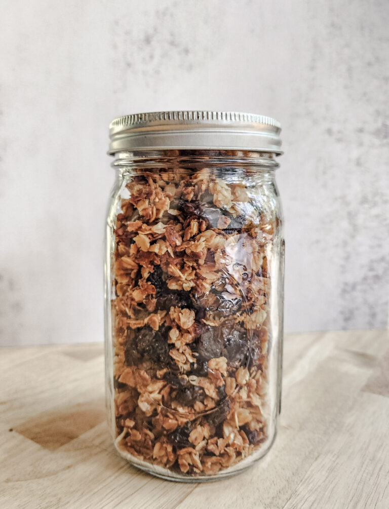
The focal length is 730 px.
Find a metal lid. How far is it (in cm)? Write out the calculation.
Position in the image: (195, 132)
Edge pixels: (110, 130), (279, 132)
Size in pixels = √((279 - 110)² + (132 - 130)²) = 169 px
True size ≈ 8.3 cm
Distance from the camera = focal length × true size / size in pixels = 730 × 8.3 / 169 = 35.9 cm
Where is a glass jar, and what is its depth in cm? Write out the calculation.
Position in the image: (194, 292)
Edge pixels: (194, 481), (196, 112)
Size in pixels = √((196 - 194)² + (481 - 112)²) = 369 px
True size ≈ 18.6 cm
Distance from the camera = focal length × true size / size in pixels = 730 × 18.6 / 369 = 36.8 cm
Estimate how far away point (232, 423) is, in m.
0.371
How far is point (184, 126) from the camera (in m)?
0.351
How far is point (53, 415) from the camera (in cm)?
44.8
